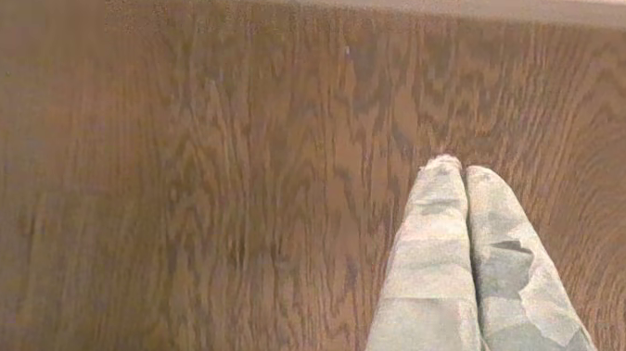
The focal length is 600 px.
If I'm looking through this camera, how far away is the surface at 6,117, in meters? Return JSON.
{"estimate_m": 0.670}

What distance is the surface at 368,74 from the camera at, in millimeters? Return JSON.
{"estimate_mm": 630}

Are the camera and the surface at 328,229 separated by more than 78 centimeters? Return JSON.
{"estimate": false}

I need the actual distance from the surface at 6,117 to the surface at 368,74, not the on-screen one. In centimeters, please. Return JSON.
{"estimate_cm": 37.6}

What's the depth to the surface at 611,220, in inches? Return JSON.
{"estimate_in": 22.6}

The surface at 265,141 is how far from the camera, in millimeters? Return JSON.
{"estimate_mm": 631}

